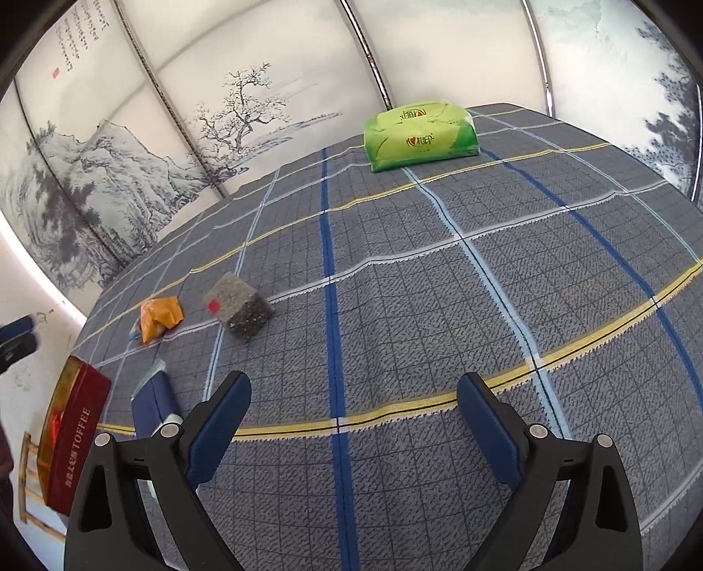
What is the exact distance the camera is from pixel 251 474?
0.397ft

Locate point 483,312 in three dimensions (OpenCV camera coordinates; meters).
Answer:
(0.074, 0.008, 0.139)

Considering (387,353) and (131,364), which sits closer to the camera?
(387,353)

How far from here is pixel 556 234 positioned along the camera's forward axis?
0.498ft

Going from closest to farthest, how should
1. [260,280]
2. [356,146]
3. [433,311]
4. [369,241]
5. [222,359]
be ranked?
[433,311] < [222,359] < [369,241] < [260,280] < [356,146]

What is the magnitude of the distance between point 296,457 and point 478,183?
0.872ft

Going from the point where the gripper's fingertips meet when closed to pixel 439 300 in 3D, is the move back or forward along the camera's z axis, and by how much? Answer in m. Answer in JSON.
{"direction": "forward", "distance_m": 0.027}

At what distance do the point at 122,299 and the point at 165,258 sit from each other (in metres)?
0.151

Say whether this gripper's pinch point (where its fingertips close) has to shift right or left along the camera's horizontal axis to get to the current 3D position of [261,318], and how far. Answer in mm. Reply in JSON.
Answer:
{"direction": "left", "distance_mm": 69}

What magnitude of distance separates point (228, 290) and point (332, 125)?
1.778 ft

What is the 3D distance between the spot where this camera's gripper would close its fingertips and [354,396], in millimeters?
16

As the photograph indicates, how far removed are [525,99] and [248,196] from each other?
0.760 metres

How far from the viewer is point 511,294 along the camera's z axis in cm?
13.9

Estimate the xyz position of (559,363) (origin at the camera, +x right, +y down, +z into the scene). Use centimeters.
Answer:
(10.2, 3.2, 10.1)

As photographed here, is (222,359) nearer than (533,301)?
No

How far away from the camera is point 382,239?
21.5 cm

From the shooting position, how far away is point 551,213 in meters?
0.166

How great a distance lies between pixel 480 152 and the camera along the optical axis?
268 millimetres

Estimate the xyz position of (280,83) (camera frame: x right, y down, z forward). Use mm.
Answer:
(-166, -498, 466)

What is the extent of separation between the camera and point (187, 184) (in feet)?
2.004

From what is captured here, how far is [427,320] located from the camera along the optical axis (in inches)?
5.89

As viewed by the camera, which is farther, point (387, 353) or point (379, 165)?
point (379, 165)

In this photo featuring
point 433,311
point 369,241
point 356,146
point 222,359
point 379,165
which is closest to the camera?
point 433,311

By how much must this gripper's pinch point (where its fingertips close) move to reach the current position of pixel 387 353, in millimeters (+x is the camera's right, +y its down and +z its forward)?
(18, -6, 16)

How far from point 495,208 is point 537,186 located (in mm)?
63

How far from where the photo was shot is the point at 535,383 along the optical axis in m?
0.102

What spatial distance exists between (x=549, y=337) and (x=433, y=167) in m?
0.234
